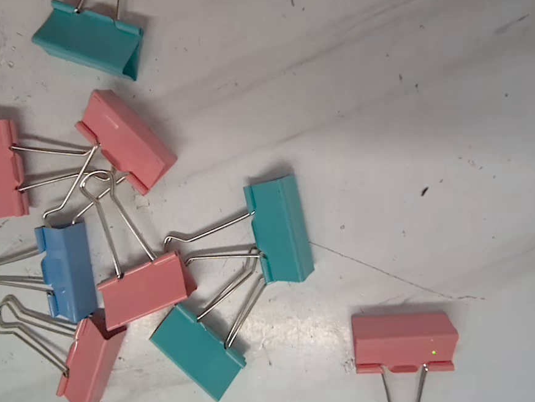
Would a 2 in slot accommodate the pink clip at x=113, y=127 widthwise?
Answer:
Yes
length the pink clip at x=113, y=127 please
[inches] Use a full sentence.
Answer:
The estimate for the length of the pink clip at x=113, y=127 is 2.0 in.
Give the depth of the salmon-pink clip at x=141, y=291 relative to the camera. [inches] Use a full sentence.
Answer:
Measured from the camera, the salmon-pink clip at x=141, y=291 is 8.8 in away.
